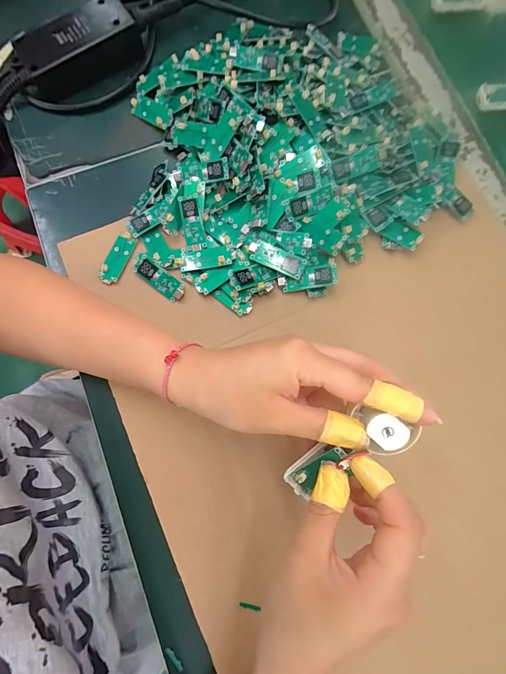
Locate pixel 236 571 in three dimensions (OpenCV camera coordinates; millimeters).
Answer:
(-14, 184, 242)

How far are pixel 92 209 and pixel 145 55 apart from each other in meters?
0.167

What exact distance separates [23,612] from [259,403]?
0.178m

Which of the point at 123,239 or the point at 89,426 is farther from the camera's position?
the point at 89,426

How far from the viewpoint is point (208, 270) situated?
0.981ft

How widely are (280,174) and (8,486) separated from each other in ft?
1.071

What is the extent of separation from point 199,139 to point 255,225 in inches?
4.25

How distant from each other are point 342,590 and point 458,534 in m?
0.196

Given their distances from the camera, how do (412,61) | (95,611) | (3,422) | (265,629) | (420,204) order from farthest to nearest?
1. (412,61)
2. (420,204)
3. (95,611)
4. (3,422)
5. (265,629)

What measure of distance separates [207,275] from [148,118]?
183 mm

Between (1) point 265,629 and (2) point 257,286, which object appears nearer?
(1) point 265,629

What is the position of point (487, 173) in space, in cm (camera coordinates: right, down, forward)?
(23.0, -15.8, 35.3)

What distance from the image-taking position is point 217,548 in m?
0.246

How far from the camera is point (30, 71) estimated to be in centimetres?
32.1

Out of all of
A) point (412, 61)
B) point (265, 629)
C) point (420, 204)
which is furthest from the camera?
point (412, 61)

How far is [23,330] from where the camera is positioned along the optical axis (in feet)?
0.729

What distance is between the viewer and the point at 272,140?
12.51 inches

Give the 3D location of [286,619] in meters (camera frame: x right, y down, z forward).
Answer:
(0.017, 0.147, 0.160)

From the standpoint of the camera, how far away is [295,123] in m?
0.322

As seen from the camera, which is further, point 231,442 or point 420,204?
point 420,204

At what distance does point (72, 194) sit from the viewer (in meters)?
0.332

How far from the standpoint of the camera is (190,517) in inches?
9.87

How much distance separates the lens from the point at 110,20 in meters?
0.330
